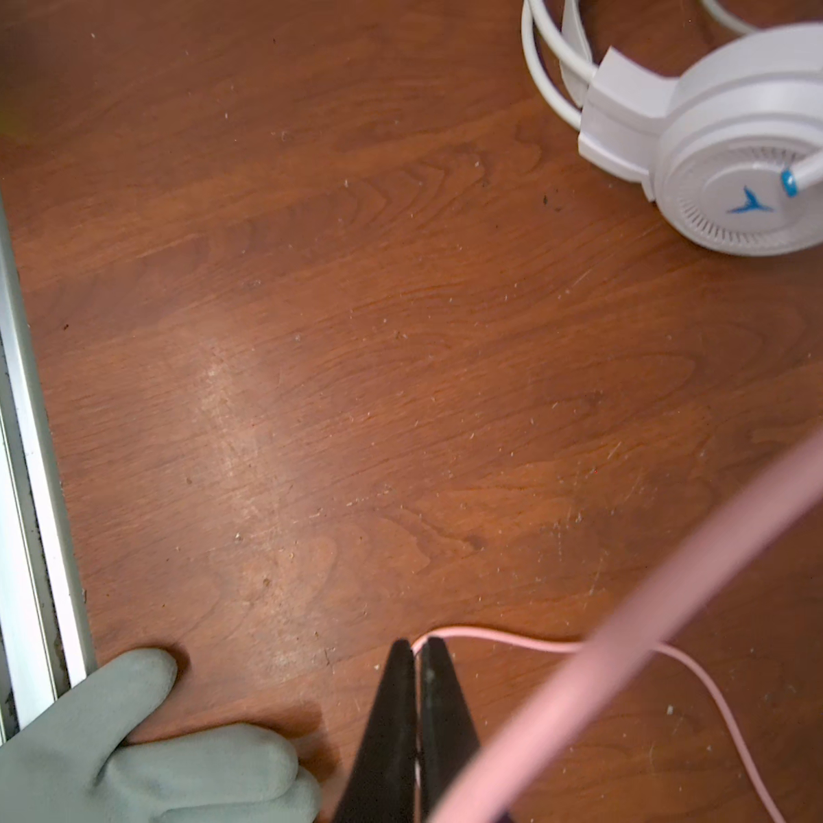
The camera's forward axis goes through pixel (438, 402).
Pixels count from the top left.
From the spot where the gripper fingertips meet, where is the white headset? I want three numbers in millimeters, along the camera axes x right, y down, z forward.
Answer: (134, -140, 80)
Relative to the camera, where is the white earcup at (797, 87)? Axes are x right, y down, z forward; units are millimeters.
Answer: (134, -103, 162)
